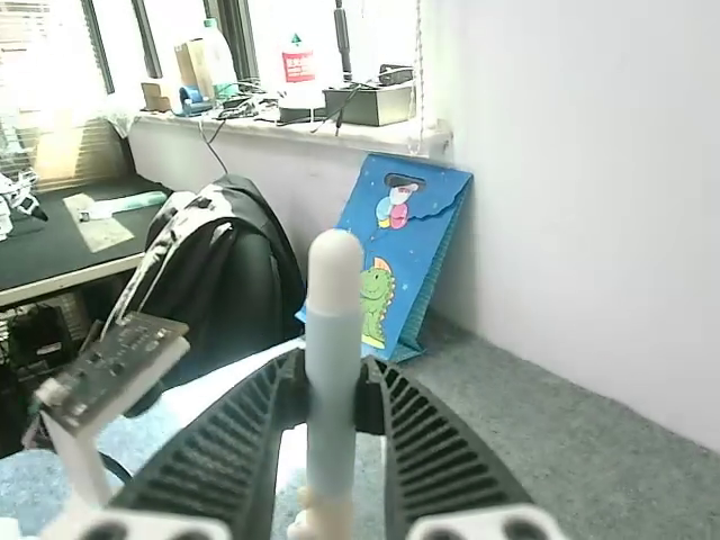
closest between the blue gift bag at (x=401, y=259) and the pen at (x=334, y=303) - the pen
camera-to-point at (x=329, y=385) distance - 12.3 centimetres
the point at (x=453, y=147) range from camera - 62.4 centimetres
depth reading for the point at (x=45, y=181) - 188.5 centimetres
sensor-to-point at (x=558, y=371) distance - 59.2 centimetres
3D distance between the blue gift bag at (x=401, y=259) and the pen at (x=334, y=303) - 54.2 centimetres
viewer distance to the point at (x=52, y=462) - 55.1 centimetres
